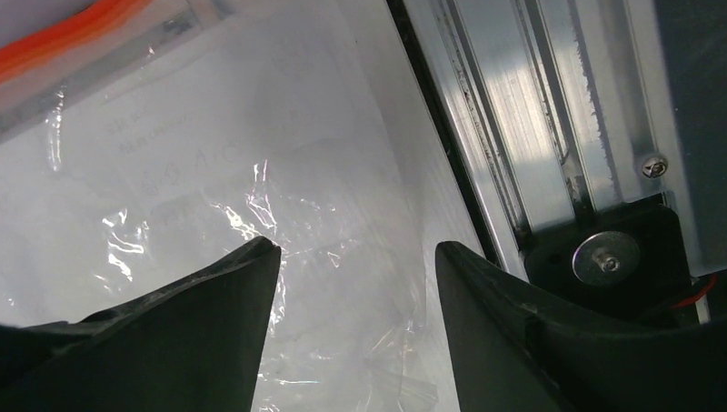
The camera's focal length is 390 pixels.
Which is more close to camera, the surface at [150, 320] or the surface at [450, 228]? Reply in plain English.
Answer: Measured from the camera, the closer of the surface at [150, 320] and the surface at [450, 228] is the surface at [150, 320].
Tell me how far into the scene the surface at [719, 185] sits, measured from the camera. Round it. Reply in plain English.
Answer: The camera's distance to the surface at [719, 185] comes out to 18 cm.
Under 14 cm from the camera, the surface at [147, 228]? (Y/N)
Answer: N
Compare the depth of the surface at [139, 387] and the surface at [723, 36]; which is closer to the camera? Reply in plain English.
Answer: In this photo, of the surface at [139, 387] and the surface at [723, 36], the one closer to the camera is the surface at [139, 387].
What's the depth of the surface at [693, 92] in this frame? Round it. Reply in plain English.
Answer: Measured from the camera, the surface at [693, 92] is 17 cm away.
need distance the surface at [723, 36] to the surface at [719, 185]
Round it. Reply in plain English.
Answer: The surface at [723, 36] and the surface at [719, 185] sit about 7 cm from each other.
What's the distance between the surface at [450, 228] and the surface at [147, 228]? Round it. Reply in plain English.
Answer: In the real scene, the surface at [450, 228] and the surface at [147, 228] are separated by 17 cm, point to point.
